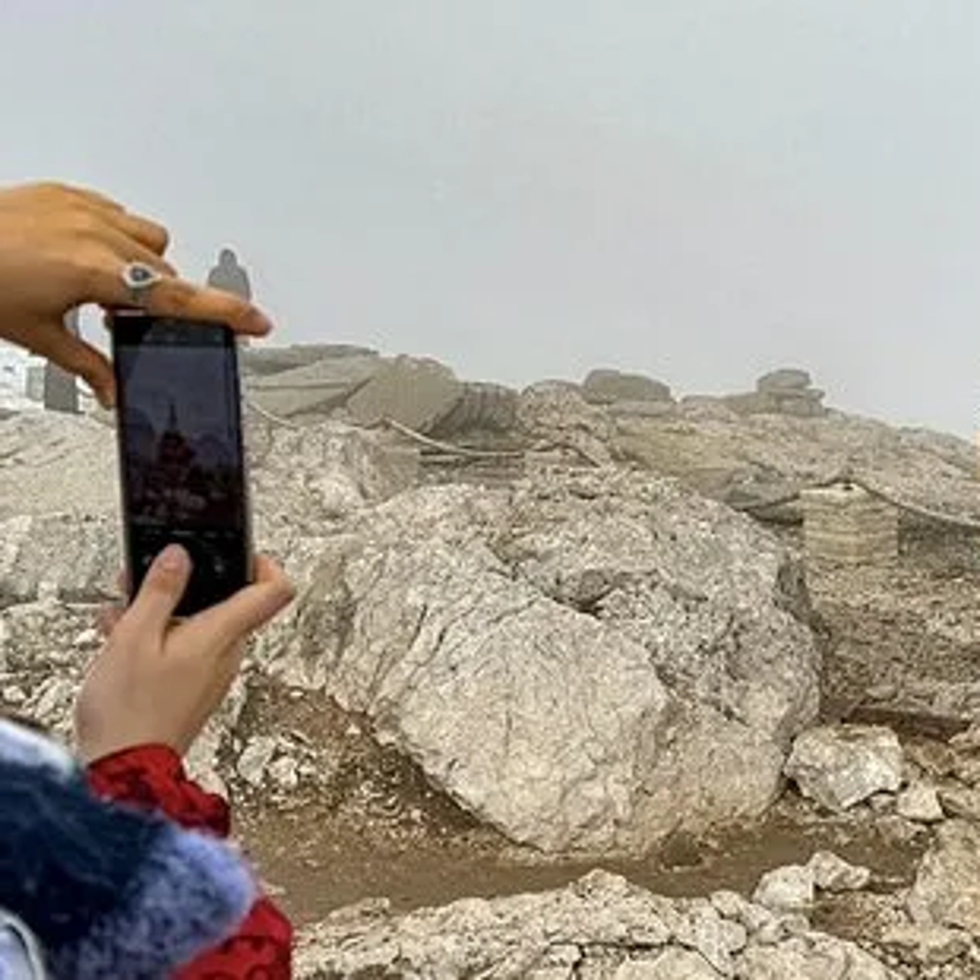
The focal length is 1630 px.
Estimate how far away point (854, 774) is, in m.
5.023
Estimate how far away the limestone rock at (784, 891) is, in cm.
419.1
